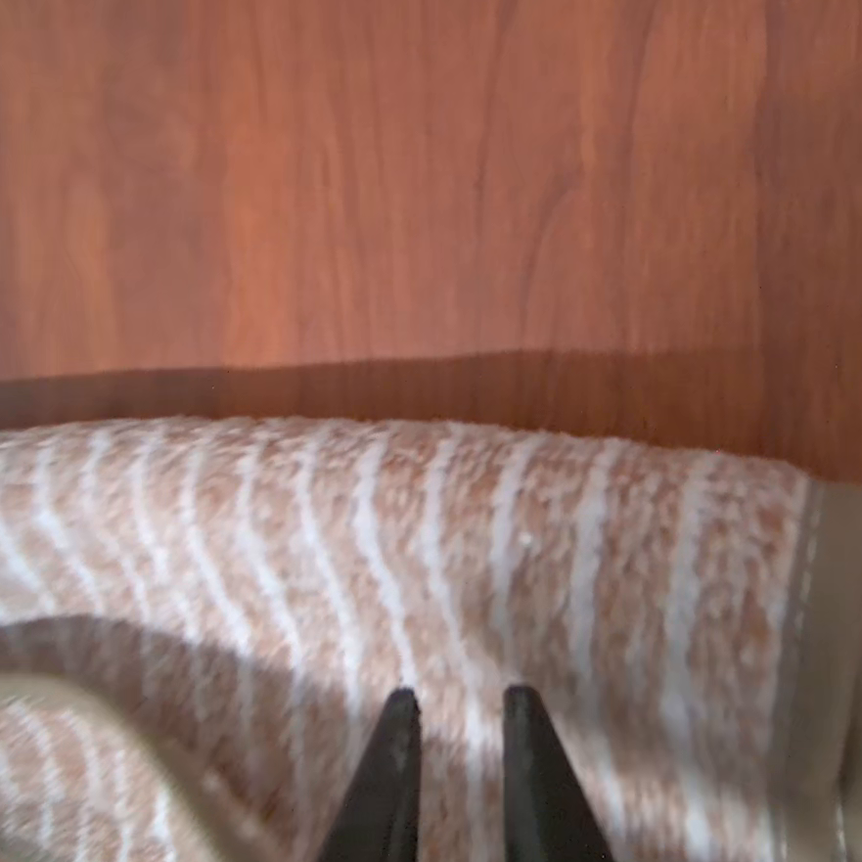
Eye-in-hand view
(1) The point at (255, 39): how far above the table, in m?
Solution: 0.000
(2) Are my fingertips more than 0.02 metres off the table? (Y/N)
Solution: Y
